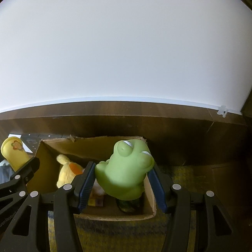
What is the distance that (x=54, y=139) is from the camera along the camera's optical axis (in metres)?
0.224

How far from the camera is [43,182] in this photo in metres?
0.202

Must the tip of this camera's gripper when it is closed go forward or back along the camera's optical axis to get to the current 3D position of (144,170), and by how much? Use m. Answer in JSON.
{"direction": "back", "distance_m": 0.032}

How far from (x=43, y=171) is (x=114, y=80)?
0.253 m

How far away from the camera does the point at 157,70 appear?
0.653 feet

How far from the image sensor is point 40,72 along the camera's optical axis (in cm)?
18.7

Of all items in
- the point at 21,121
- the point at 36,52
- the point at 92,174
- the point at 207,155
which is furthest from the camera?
the point at 207,155

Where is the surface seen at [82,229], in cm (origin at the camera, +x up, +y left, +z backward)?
(-26.4, 10.9, -20.3)

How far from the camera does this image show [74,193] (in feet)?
0.217

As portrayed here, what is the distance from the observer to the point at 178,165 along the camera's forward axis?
34.1cm

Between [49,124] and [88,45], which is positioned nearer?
[88,45]

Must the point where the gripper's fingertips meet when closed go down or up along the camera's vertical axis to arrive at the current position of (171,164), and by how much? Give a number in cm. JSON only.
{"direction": "down", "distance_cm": 7.5}

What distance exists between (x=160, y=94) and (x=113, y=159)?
0.182 meters

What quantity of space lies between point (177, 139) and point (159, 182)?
0.199m

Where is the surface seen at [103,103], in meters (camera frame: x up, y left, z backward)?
(0.045, 0.046, -0.235)

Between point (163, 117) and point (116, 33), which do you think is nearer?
point (116, 33)

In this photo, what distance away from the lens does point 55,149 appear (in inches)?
9.58

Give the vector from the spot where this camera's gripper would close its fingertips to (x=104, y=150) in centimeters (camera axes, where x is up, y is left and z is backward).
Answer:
(-0.9, 4.3, -12.6)

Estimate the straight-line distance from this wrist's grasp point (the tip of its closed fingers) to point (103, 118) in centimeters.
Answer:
11.4

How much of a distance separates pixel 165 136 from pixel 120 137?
9.9 cm

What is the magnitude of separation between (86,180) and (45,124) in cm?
21.3

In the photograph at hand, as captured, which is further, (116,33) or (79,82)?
(79,82)

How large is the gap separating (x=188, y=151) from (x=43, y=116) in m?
0.368

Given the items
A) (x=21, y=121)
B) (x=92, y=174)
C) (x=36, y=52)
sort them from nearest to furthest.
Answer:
1. (x=92, y=174)
2. (x=36, y=52)
3. (x=21, y=121)

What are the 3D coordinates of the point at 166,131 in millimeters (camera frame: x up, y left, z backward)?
(-10, -86, -239)

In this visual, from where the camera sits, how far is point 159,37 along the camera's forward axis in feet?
0.507

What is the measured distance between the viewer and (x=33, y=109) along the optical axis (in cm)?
22.8
